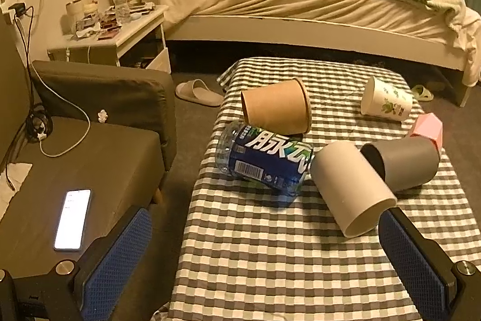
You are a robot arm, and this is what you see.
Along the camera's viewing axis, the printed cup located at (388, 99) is 17.2 in out.
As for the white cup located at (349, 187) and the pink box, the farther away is the pink box.
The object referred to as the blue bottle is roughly 4.3 in long.
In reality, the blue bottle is 2.4 in wide.
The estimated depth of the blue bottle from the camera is 12.4 in.
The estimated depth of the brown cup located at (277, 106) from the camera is 15.0 in.
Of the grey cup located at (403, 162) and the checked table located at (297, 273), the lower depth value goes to the checked table.
